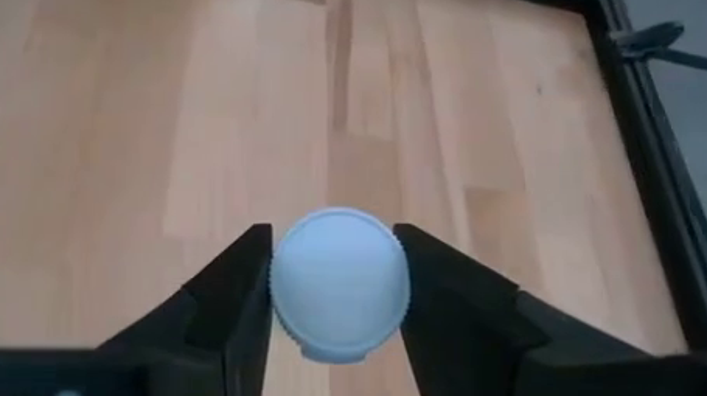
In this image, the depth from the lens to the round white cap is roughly 92 mm.
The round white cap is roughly 26 mm across.
